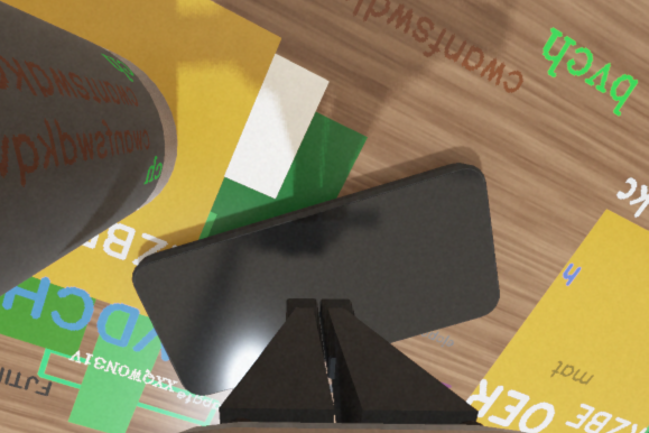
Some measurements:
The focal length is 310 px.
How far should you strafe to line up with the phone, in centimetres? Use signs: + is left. -0.7
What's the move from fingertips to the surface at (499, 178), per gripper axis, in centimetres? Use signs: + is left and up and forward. [-8.2, 3.7, 4.1]
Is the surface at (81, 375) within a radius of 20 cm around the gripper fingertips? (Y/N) Y
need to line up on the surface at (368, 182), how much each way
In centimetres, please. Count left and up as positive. [-2.4, 3.6]
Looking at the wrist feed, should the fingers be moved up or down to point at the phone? up
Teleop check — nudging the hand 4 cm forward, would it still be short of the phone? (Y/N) N
